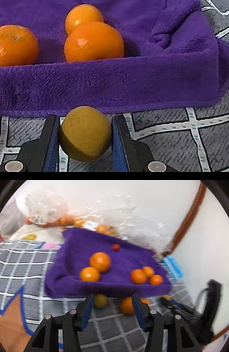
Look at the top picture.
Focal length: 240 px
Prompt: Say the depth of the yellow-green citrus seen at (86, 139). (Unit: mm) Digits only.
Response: 103

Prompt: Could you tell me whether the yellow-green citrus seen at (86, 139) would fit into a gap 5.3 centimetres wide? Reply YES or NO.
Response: YES

